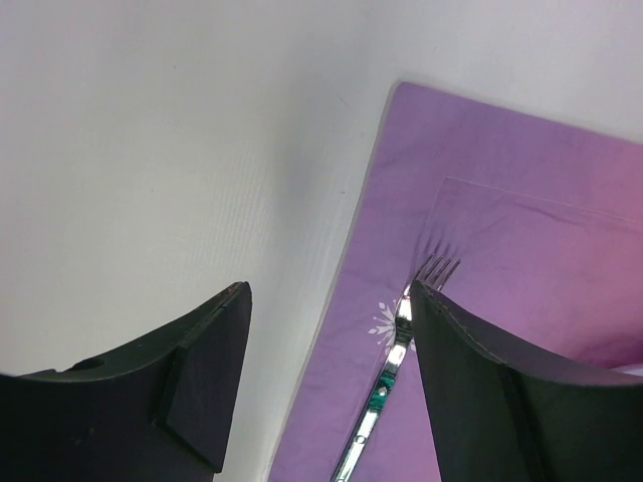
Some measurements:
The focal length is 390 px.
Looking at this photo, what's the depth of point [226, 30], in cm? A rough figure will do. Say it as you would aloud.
Twenty-six centimetres
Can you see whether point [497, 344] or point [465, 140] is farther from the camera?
Point [465, 140]
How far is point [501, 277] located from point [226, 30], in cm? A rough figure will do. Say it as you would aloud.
Twenty-five centimetres
